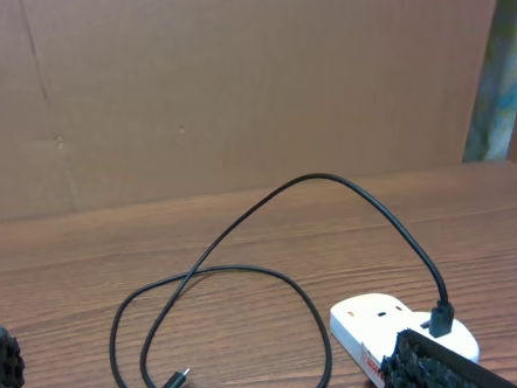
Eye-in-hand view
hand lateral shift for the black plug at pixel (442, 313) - 0.145 m right
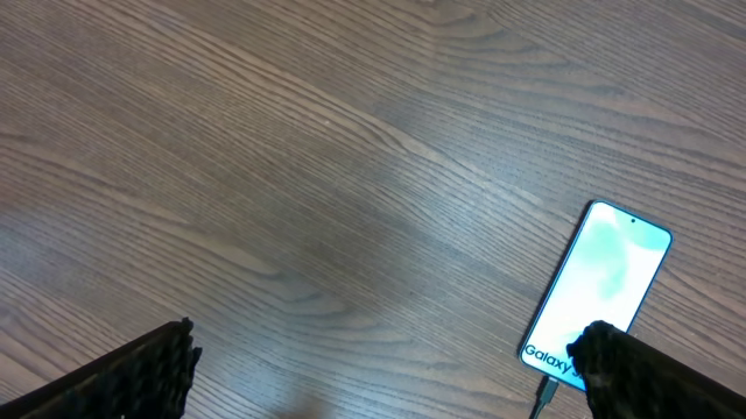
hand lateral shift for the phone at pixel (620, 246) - 0.213 m right
